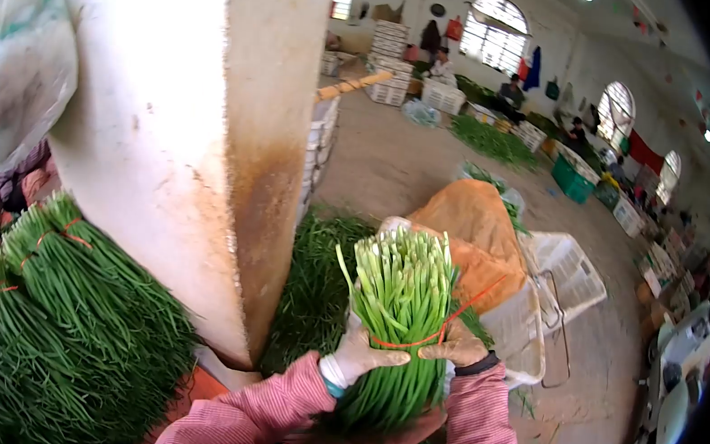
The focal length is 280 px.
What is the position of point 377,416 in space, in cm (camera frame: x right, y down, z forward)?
(4.9, 32.6, 38.1)

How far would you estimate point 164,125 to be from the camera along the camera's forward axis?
0.27 m

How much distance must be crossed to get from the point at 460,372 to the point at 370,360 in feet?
0.47

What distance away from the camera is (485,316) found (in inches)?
42.43

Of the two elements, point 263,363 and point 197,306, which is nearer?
point 197,306

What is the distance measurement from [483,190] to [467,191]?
0.08 metres

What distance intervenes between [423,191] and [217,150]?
67.45 inches

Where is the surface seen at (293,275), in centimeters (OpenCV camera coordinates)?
(-22.8, 20.4, 101.1)

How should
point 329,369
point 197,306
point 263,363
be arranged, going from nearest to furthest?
point 329,369 → point 197,306 → point 263,363

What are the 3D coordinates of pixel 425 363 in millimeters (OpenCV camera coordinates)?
(103, 193, 338)

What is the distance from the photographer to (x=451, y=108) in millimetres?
3903

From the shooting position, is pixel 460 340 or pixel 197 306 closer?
pixel 460 340

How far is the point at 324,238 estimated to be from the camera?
3.763 ft

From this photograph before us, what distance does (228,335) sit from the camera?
0.62 m

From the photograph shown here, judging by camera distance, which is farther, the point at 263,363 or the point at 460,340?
the point at 263,363

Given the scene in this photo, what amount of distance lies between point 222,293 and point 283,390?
258 mm

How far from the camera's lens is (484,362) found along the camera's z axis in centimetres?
31.5

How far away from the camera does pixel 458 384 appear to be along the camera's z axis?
0.32m

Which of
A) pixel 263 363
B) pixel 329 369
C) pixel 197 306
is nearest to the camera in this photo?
pixel 329 369

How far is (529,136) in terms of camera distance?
3851 mm

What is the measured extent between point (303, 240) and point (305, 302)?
0.823ft

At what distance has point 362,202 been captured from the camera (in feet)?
5.19

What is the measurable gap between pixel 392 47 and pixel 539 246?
3.41 m
